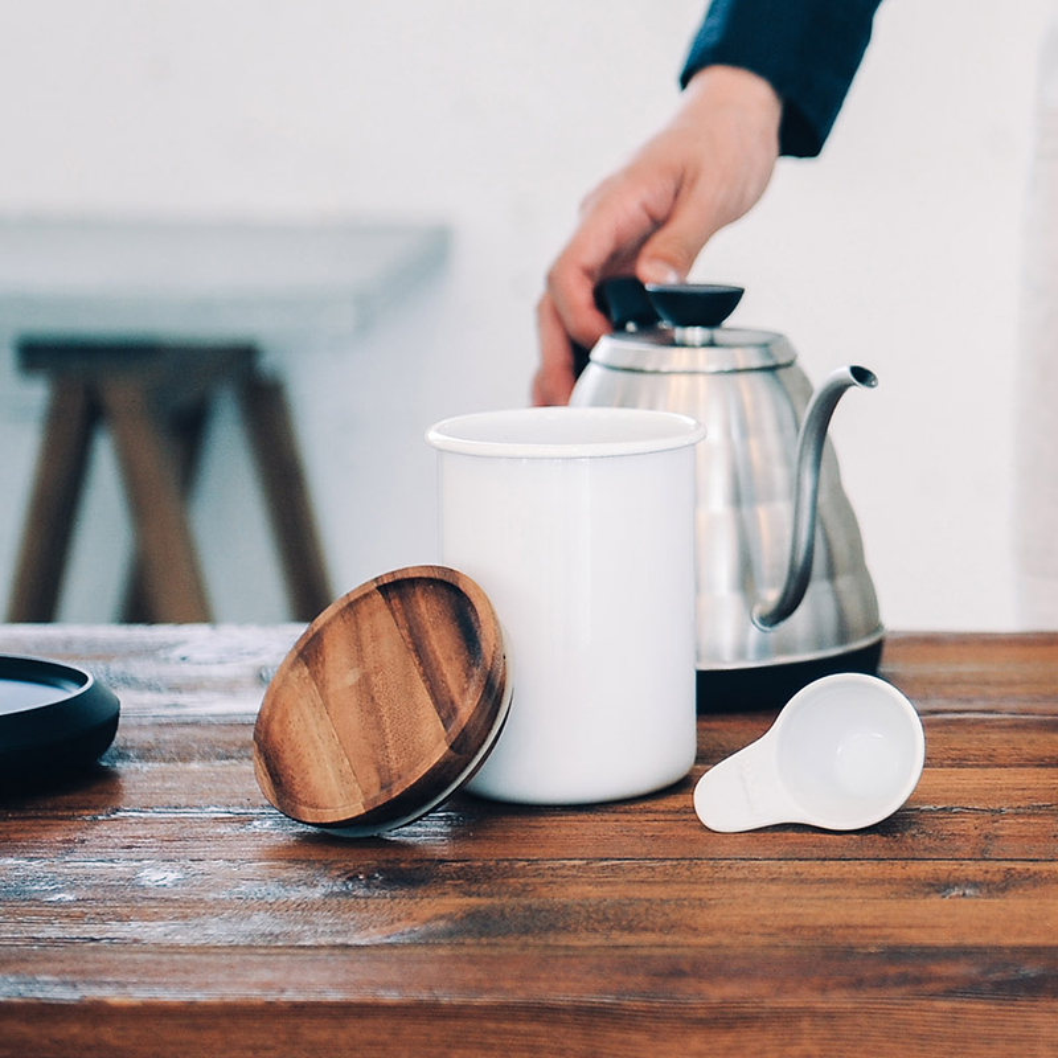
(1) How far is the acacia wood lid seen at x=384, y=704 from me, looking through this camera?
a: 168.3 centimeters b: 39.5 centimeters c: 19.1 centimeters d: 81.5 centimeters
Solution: d
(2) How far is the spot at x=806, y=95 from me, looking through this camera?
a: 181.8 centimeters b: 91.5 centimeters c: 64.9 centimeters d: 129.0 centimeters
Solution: d
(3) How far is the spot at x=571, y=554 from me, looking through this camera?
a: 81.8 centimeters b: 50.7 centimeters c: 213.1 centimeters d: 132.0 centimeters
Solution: a
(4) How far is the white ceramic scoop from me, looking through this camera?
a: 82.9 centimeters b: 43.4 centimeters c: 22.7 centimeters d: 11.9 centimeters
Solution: a
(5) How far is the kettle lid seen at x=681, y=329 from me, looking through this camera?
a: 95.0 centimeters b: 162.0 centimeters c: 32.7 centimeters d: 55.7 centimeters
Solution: a
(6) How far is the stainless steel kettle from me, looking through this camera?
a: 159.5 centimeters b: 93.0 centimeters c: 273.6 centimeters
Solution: b
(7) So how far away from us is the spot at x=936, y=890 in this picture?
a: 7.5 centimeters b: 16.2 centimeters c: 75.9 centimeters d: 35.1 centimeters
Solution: c
